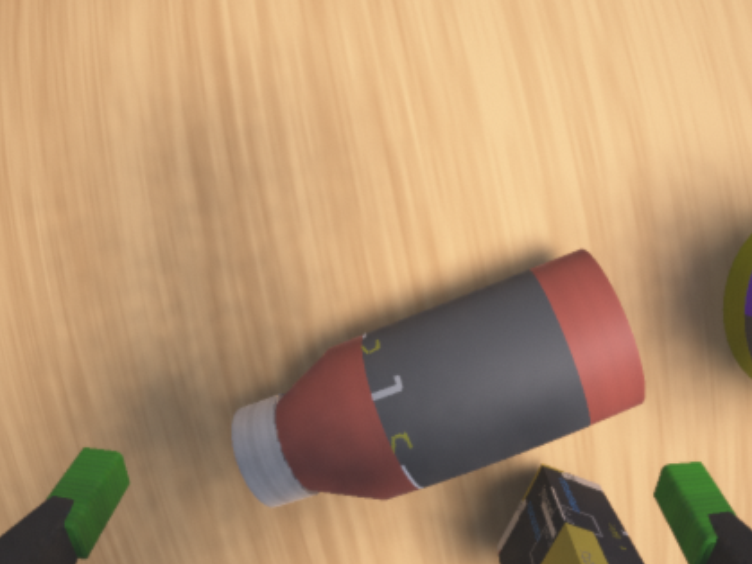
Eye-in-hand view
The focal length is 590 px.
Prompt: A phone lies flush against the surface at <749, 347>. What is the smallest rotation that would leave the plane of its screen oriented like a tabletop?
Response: 89 degrees

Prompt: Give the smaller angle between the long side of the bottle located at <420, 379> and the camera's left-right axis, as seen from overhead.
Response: 22 degrees

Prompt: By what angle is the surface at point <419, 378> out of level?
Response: 28 degrees

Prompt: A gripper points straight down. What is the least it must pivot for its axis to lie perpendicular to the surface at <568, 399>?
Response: 19 degrees

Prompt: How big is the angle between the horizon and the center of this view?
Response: 82 degrees

